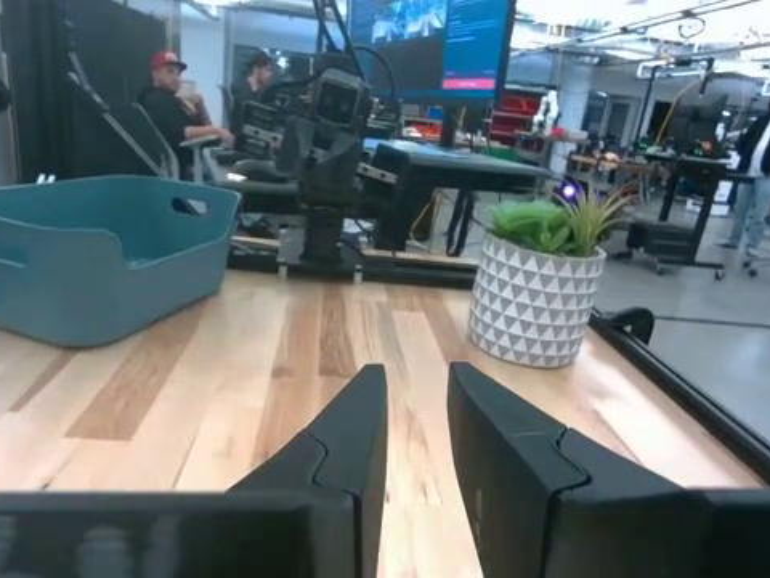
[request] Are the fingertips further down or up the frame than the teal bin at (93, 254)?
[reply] down
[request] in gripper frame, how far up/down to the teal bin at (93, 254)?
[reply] down 2.7 inches
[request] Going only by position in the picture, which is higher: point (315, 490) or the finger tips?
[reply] the finger tips
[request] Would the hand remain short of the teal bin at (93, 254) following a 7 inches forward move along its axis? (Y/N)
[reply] Y
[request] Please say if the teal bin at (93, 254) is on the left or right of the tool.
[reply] left
